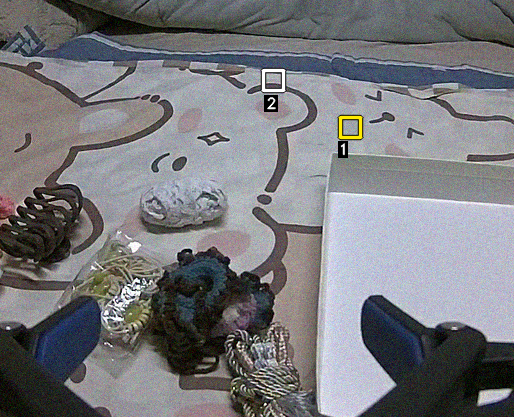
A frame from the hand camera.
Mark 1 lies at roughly 56.2 centimetres from the camera.
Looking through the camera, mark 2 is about 62.2 centimetres away.
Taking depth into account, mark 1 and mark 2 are 13.5 centimetres apart.
